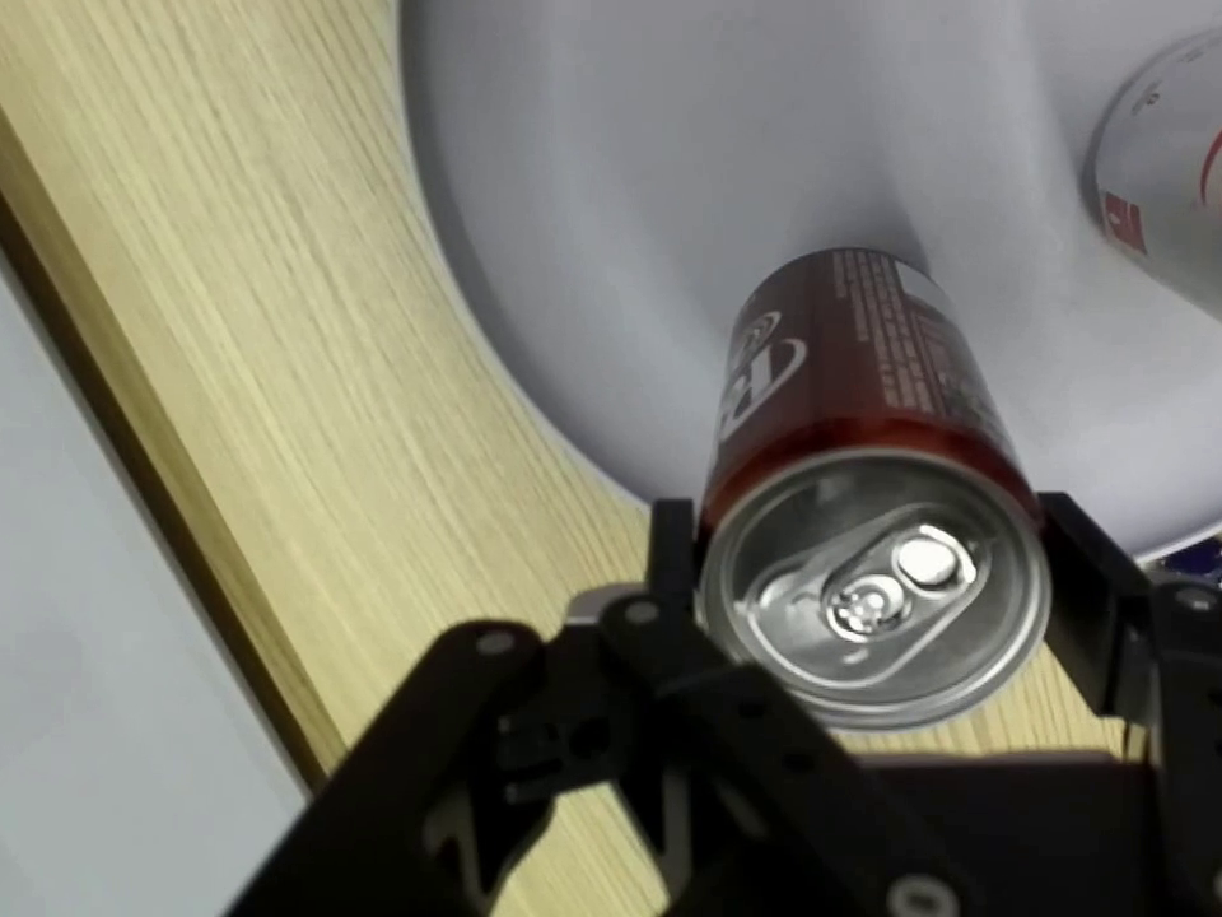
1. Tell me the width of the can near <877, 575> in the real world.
5.0 cm.
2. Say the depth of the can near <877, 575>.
14.4 cm.
